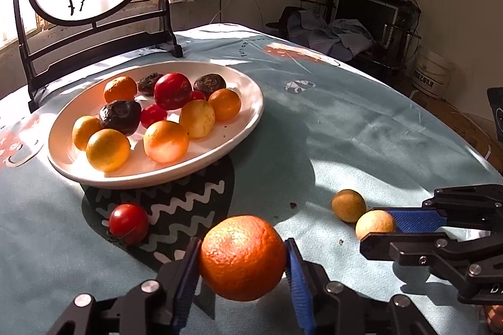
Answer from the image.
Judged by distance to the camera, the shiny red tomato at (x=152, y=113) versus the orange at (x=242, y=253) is farther.
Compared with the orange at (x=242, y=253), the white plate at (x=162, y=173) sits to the left in the photo.
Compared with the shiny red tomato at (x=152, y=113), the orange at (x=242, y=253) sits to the right in the photo.
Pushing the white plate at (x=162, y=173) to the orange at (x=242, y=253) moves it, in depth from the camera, closer
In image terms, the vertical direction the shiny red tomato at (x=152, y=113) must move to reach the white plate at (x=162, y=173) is down.
